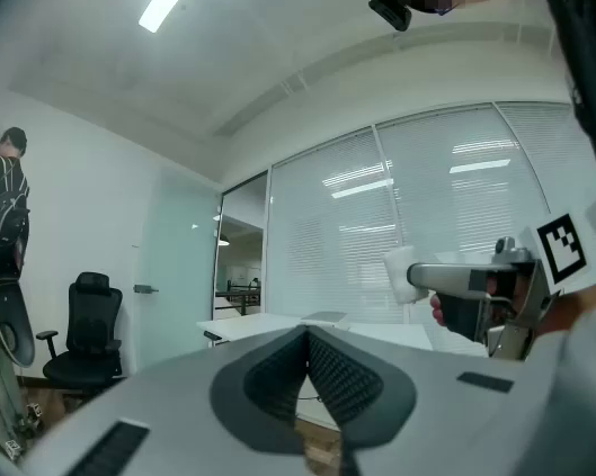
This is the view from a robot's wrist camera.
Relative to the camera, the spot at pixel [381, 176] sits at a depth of 110 cm.
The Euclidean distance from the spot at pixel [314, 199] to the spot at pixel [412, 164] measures 78 cm.
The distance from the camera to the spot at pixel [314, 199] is 137 cm.
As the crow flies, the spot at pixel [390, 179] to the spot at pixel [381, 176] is 7 cm.
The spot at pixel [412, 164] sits 98 cm from the camera.
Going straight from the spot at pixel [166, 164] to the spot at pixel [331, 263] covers 204 cm.
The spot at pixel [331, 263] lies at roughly 118 cm from the camera.
